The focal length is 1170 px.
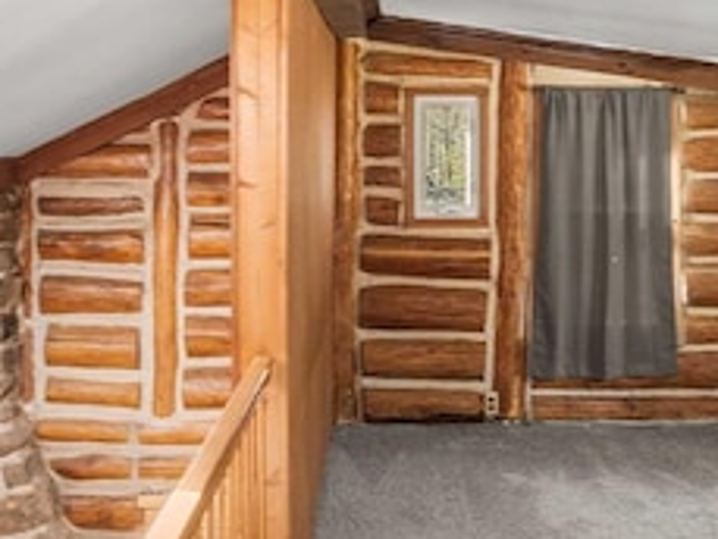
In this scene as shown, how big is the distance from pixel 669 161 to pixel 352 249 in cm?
196

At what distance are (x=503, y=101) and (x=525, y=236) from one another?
81 centimetres

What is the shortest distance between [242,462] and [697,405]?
4512 millimetres

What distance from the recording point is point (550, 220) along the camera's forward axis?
6.88 meters

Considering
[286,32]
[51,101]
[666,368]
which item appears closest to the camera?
[286,32]

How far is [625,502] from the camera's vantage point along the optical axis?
530cm

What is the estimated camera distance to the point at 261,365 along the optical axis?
3.63 metres

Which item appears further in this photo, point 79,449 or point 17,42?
point 79,449

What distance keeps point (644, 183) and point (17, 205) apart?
376cm

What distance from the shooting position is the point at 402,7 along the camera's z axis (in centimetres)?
621

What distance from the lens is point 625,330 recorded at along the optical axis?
6.94 meters

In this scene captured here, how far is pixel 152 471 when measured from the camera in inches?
287

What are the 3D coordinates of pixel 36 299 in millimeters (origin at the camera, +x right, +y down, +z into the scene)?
(-1969, 178, 7311)

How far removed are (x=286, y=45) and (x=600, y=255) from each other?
3.65m

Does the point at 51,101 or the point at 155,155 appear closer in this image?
the point at 51,101

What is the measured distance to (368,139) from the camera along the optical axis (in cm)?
693

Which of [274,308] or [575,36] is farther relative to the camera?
[575,36]

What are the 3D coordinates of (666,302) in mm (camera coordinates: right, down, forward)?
(1847, 196, 6944)

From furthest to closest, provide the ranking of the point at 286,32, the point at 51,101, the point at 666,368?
the point at 666,368 → the point at 51,101 → the point at 286,32

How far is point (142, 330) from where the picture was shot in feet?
23.9

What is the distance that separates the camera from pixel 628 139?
6.84 metres

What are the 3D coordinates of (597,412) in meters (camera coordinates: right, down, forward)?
(1.44, 0.86, 7.01)

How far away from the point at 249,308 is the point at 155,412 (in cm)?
376
